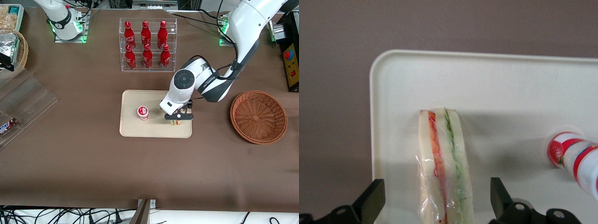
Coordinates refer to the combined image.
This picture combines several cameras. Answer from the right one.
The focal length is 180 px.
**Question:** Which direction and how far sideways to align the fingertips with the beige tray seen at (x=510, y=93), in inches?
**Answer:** 3.5 inches to the right.

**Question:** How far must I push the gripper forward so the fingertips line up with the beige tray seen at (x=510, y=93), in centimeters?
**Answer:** ~7.7 centimeters.

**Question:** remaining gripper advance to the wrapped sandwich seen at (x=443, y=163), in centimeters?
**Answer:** ~1.3 centimeters.

